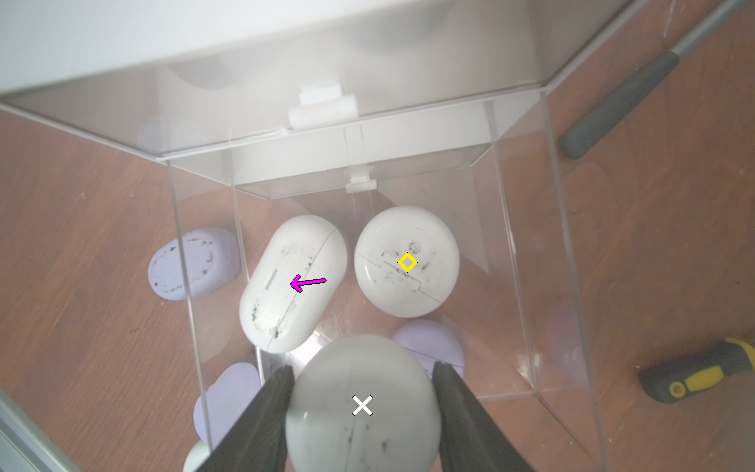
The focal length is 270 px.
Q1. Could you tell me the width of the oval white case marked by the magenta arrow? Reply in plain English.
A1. A gripper closing on the oval white case marked by the magenta arrow needs an opening of about 0.038 m.

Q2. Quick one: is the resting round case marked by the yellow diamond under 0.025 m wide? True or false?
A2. false

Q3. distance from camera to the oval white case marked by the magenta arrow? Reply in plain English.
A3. In this image, the depth of the oval white case marked by the magenta arrow is roughly 0.121 m.

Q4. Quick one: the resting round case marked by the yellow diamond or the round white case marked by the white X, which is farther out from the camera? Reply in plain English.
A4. When the round white case marked by the white X and the resting round case marked by the yellow diamond are compared by camera distance, the farther is the resting round case.

